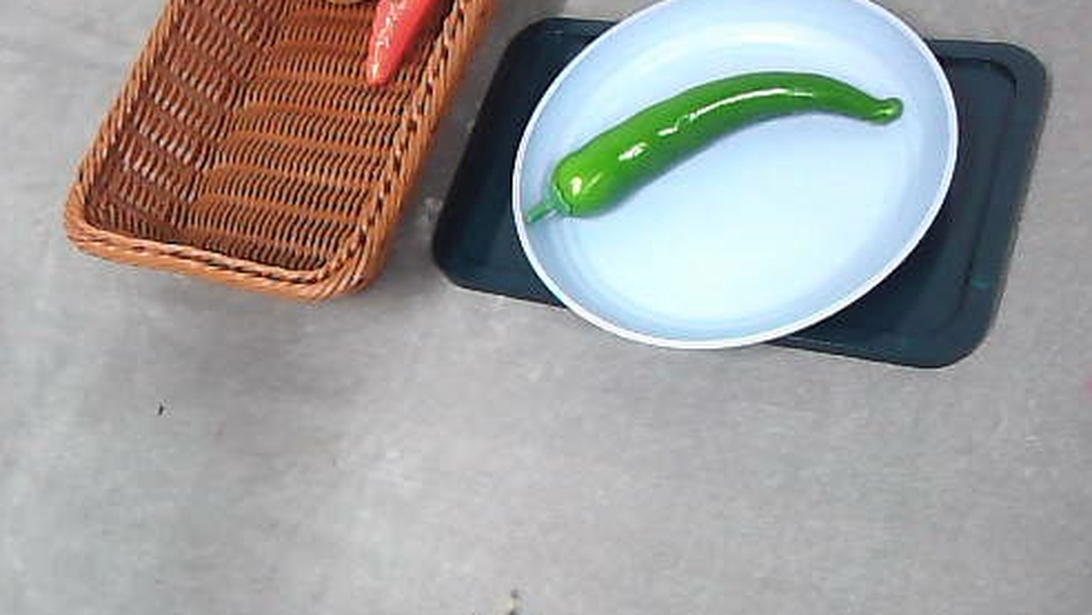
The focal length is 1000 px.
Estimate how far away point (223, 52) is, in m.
0.58
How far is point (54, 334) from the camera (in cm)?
59.2
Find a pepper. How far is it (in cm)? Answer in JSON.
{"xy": [660, 136], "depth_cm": 46.7}
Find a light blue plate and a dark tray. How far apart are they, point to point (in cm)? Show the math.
Light blue plate: pixel (777, 225), depth ≈ 46.2 cm
Dark tray: pixel (926, 318), depth ≈ 42.9 cm
Gap across the image ≈ 7.2 cm
Depth gap = 46.2 − 42.9 = 3.3 cm
Total distance = √(gap across the image² + depth gap²) = √(7.2² + 3.3²) = 7.9 cm
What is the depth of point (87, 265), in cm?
60.2
